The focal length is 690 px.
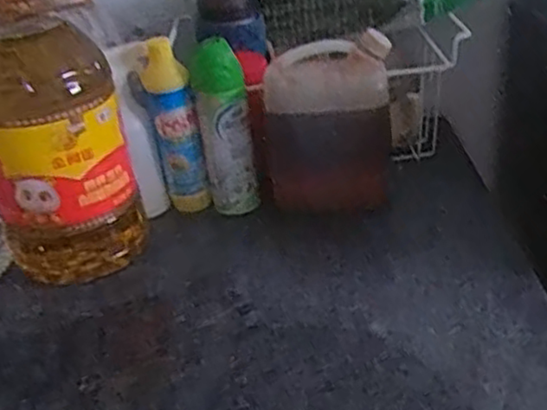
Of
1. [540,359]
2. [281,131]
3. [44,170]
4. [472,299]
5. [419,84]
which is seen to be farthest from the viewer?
[419,84]

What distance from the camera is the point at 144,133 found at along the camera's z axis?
3.239ft

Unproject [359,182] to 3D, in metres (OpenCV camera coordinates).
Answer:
(0.127, -0.032, 1.000)

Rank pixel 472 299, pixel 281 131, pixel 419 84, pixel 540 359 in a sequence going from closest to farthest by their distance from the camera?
1. pixel 540 359
2. pixel 472 299
3. pixel 281 131
4. pixel 419 84

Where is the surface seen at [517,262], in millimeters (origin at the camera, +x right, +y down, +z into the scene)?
(295, 70, 809)

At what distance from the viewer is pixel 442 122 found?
3.616ft

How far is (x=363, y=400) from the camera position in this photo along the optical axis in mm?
651

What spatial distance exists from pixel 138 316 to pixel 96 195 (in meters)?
0.153

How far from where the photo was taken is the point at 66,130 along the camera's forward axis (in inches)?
31.57

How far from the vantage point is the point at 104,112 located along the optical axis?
2.667ft

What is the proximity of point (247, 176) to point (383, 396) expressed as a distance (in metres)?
0.415

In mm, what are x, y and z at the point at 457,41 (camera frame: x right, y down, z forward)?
(263, -234, 962)

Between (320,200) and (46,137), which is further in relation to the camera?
(320,200)

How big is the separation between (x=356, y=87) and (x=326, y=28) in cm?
35.9

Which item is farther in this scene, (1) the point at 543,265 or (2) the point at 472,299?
(1) the point at 543,265

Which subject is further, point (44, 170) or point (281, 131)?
point (281, 131)

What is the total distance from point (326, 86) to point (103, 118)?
0.275 meters

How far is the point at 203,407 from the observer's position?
2.189 ft

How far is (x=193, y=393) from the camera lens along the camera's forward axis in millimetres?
685

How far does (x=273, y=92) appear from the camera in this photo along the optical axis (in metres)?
0.931

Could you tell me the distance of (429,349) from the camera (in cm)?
69.9

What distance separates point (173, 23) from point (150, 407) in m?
0.668

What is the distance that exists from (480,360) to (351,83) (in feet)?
1.276
